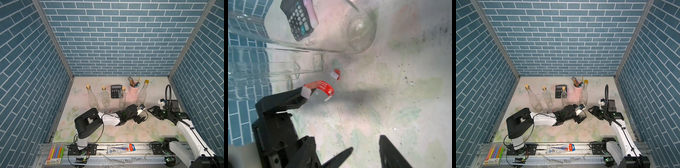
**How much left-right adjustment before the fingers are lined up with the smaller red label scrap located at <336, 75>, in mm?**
left by 21

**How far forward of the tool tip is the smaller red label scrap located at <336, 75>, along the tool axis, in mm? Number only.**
184

